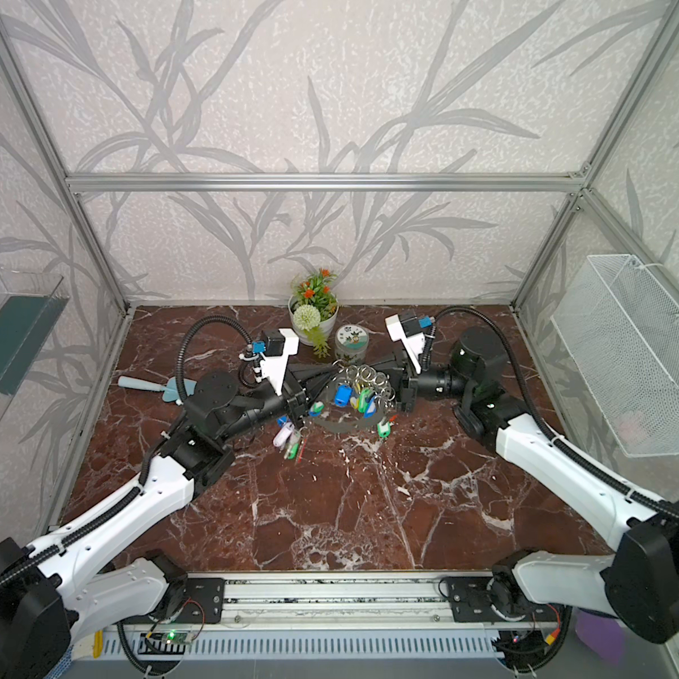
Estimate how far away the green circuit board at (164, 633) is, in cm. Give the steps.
Edges: (141, 633), (187, 633)
Actual size ≈ 7.7 cm
Apparent size = 187 − 141 = 46 px
Focal length ≈ 420 px
Distance from the camera = focal length × actual size / apparent size = 420 × 7.7 / 46 = 70.3 cm
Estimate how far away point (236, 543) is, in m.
0.817
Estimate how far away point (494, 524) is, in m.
0.840
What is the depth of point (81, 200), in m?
1.006
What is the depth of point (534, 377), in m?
1.077
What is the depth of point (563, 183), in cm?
96.8
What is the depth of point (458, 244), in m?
1.142
